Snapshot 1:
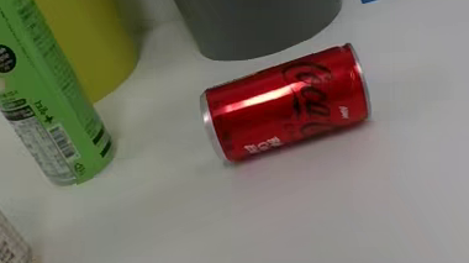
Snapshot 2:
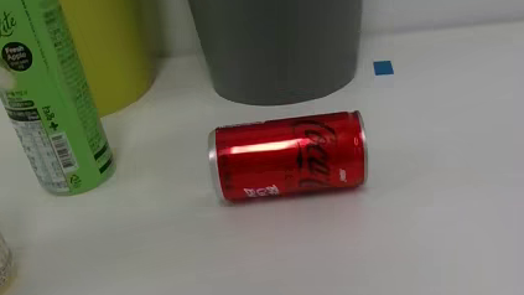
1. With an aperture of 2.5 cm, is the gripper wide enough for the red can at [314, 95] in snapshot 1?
no
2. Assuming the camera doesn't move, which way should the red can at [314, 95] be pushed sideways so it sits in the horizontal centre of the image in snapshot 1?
left
